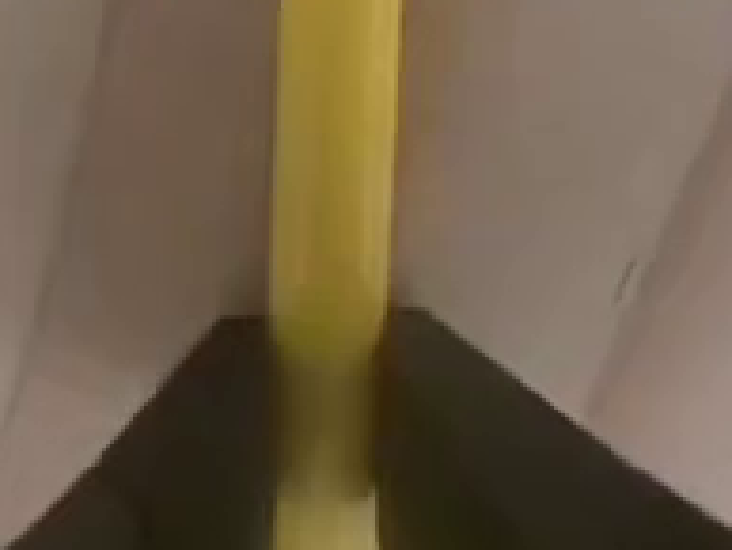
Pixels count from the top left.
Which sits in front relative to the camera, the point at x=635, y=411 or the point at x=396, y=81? the point at x=396, y=81
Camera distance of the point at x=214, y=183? about 10.2 centimetres
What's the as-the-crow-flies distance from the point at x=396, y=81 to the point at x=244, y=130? about 1.3 centimetres
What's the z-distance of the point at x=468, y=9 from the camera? about 10.0 centimetres
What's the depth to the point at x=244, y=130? about 10.1 centimetres
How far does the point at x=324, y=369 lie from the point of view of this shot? about 10.4 centimetres
